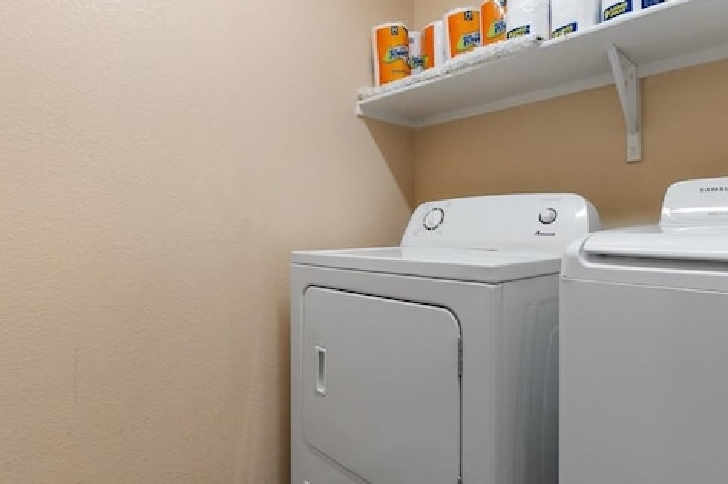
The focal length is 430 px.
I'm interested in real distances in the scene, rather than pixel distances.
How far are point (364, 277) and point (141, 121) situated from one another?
30.1 inches

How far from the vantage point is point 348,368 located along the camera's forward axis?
1.19 m

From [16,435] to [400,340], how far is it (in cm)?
94

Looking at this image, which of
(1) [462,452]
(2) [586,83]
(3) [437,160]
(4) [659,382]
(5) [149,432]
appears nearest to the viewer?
(4) [659,382]

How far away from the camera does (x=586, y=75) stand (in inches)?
56.9

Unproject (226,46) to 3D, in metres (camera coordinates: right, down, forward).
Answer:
(-0.45, -0.63, 1.39)

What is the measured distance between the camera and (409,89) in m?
1.60

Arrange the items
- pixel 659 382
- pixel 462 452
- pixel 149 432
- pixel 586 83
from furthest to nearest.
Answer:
pixel 586 83, pixel 149 432, pixel 462 452, pixel 659 382

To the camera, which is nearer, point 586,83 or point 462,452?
point 462,452

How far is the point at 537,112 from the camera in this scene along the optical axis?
161 cm

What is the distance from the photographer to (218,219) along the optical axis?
1.37m

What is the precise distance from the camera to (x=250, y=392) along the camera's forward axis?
145cm

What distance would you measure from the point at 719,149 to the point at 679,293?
865 millimetres

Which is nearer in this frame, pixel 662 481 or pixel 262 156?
pixel 662 481

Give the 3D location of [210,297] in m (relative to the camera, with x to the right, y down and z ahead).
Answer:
(-0.48, 0.17, 1.35)

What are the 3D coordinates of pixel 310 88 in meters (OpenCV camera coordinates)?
(-0.20, -0.58, 1.62)

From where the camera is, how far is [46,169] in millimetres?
1063

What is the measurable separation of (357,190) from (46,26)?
109cm

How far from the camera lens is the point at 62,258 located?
1088mm

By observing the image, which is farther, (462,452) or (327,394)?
(327,394)

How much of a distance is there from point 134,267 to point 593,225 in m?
1.32

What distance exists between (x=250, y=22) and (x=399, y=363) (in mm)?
1201

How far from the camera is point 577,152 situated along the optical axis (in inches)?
59.2
